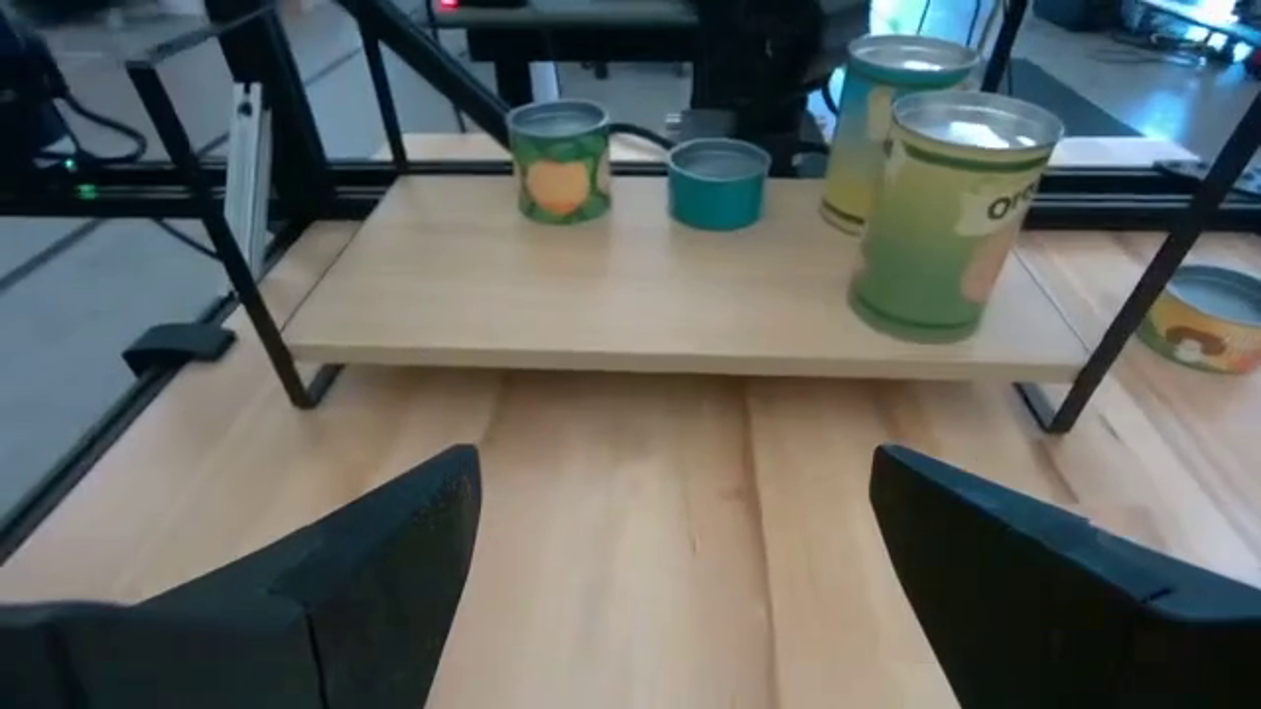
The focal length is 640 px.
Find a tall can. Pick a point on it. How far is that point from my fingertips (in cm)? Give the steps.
Where the fingertips would meet: at (688, 468), depth: about 10.9 cm
Tall can: at (950, 213), depth: about 27.0 cm
Forward = object depth - fingertip depth = 27.0 - 10.9 = 16.1 cm
Right of the fingertips: about 12.7 cm
Down from the fingertips: about -8.1 cm
Distance = sqrt(forward^2 + right^2 + down^2) = sqrt(16.1^2 + 12.7^2 + (-8.1)^2) = 22.0 cm
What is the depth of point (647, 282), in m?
0.36
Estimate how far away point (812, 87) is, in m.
0.43
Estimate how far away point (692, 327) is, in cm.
32.8
